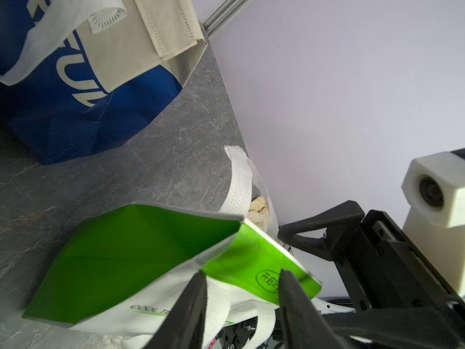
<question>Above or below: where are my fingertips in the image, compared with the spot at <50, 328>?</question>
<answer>Above.</answer>
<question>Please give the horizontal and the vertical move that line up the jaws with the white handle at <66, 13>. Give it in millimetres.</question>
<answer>Left by 115 millimetres; up by 117 millimetres.</answer>
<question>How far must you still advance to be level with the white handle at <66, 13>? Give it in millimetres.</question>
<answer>100 millimetres.</answer>
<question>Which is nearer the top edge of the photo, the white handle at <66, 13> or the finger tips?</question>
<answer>The white handle at <66, 13>.</answer>
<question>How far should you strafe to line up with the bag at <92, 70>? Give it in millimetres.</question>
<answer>Left by 113 millimetres.</answer>
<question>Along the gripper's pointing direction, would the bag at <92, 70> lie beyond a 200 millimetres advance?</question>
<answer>No.</answer>
